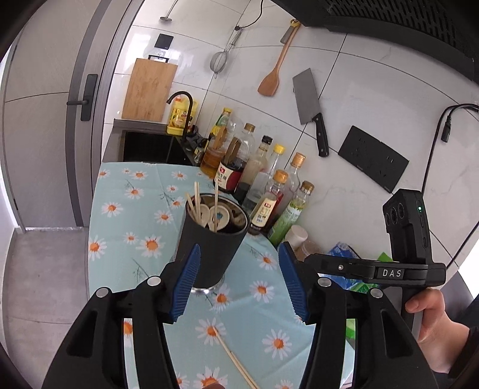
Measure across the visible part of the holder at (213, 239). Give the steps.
Real size ≈ 9.1 cm
Opposite edges: (180, 236), (238, 247)
Size in pixels = √((238 − 180)² + (247 − 236)²) = 59 px
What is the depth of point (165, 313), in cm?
6.2
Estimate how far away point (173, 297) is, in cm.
7.0
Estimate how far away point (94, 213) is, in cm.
35.2
